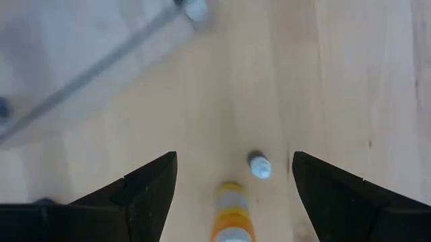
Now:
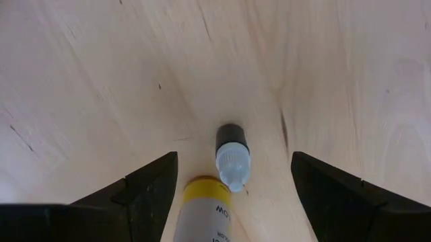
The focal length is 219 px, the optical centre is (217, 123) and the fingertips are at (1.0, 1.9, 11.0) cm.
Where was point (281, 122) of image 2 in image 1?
[286, 155]
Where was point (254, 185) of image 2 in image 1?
[263, 195]
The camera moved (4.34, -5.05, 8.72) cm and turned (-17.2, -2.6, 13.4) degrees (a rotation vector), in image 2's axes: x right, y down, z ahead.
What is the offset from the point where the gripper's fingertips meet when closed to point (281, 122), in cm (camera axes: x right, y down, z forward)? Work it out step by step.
Match in image 1: (286, 155)
Lens distortion: small
Corrected for the turn = (286, 155) rotated by (17.2, 2.6, -13.4) degrees = (296, 71)
Shift in y = 71 - 122 = -51 px
Pixels from centre = 71 - 123 = -52 px
Depth = (focal length * move down - pixels from centre * move ahead) / shift = (219 * (-5.05) - (-52) * 8.72) / (-51) = (-1105.95 - (-453.44)) / (-51) = -652.51 / (-51) = 12.8 cm
Right of the camera = (x - centre x) * depth / focal length = (281 - 217) * 12.8 / 219 = 3.7 cm
Down from the camera = (y - centre y) * depth / focal length = (122 - 123) * 12.8 / 219 = -0.1 cm
Offset = (right, down, depth) - fingertips = (3.7, -0.1, 12.8) - (1.0, 1.9, 11.0) = (2.7, -2.0, 1.8) cm
Would the fingertips close on that exact spot? no
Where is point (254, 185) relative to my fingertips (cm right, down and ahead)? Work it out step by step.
Match in image 1: (263, 195)
Lens distortion: small
Corrected for the turn = (263, 195) rotated by (17.2, 2.6, -13.4) degrees = (279, 115)
Shift in y = 115 - 185 = -70 px
Pixels from centre = 115 - 123 = -8 px
Depth = (focal length * move down - pixels from centre * move ahead) / shift = (219 * (-5.05) - (-8) * 8.72) / (-70) = (-1105.95 - (-69.76)) / (-70) = -1036.19 / (-70) = 14.8 cm
Right of the camera = (x - centre x) * depth / focal length = (254 - 217) * 14.8 / 219 = 2.5 cm
Down from the camera = (y - centre y) * depth / focal length = (185 - 123) * 14.8 / 219 = 4.2 cm
Offset = (right, down, depth) - fingertips = (2.5, 4.2, 14.8) - (1.0, 1.9, 11.0) = (1.5, 2.3, 3.8) cm
Would the fingertips close on that exact spot? no
